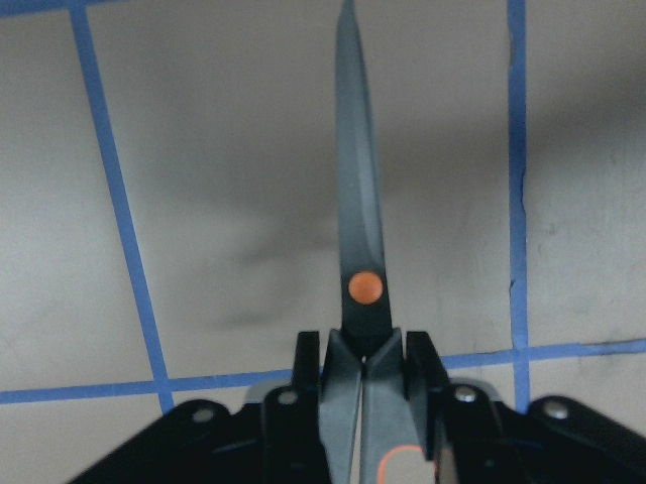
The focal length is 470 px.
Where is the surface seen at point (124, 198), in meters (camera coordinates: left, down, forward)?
(0.125, -0.026, 0.286)

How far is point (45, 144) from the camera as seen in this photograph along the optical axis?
0.914 ft

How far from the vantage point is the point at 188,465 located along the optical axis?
0.312ft

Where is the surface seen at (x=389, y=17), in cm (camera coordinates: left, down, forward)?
(-3.1, -12.1, 25.5)

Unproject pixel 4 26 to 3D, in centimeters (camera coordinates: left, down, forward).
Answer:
(18.2, -12.0, 26.2)

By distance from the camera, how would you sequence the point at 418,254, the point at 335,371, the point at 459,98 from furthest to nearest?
the point at 418,254 → the point at 459,98 → the point at 335,371

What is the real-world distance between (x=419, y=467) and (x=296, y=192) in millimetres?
212

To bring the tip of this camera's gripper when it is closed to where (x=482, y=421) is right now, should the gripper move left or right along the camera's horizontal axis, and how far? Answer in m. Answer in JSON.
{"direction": "right", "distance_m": 0.019}

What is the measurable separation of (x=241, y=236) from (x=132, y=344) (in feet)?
0.35

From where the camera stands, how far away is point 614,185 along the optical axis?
27.6 centimetres

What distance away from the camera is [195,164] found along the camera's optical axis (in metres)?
0.28

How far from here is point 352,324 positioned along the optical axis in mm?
144

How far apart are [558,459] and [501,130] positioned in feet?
0.68

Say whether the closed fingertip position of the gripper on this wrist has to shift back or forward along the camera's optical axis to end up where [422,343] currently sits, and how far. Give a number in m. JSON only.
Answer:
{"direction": "back", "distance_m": 0.018}

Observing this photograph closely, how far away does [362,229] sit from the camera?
0.14 metres

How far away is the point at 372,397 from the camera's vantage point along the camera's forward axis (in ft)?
0.48

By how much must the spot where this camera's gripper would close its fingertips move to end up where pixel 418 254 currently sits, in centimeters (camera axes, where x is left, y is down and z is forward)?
(-4.2, -3.0, 13.1)

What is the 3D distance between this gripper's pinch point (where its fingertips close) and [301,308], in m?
0.15

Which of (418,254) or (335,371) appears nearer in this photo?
(335,371)

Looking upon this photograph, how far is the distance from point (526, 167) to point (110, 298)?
27.0 cm

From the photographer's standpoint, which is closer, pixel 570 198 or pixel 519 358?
pixel 570 198

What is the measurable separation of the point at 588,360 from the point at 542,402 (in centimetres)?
23.9

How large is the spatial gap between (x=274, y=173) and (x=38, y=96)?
0.14 m

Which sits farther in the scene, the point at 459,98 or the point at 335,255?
the point at 335,255

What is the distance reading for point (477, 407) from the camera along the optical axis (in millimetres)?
104

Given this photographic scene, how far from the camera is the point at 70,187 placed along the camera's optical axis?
28.5cm

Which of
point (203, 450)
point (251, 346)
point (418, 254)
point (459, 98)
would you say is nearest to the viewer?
point (203, 450)
